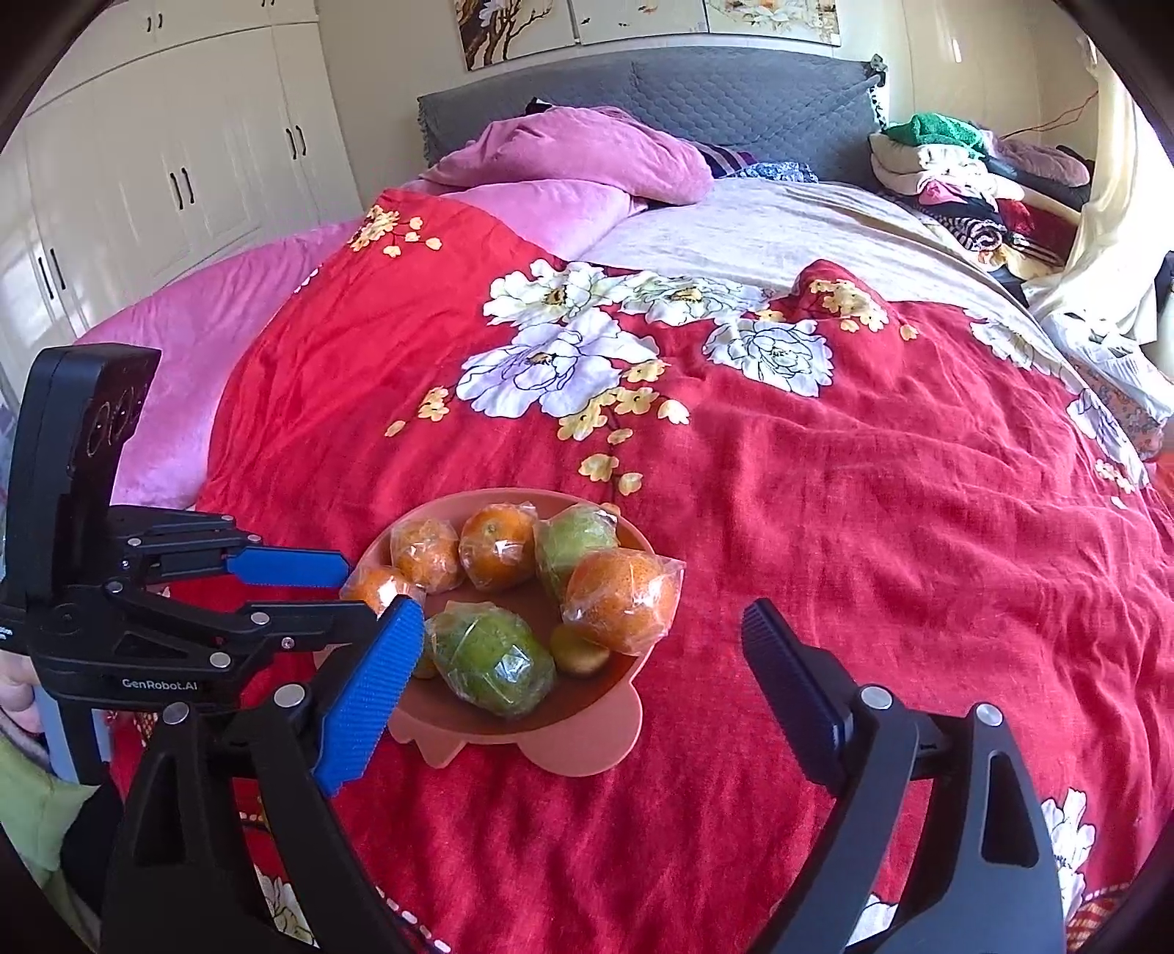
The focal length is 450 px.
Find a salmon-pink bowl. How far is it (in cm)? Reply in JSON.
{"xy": [585, 726], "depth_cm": 14.5}
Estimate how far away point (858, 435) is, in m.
0.226
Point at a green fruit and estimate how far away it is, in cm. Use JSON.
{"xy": [486, 654], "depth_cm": 15.5}
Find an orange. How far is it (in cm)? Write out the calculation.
Position in the image: (499, 534)
Edge pixels: (496, 591), (498, 503)
Apparent span = sqrt((498 - 496)^2 + (591 - 503)^2) = 88 px
Actual span ≈ 4.3 cm
Depth = focal length * actual span / apparent span = 450 * 4.3 / 88 = 22.0 cm
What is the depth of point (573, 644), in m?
0.172
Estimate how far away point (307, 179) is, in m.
1.779
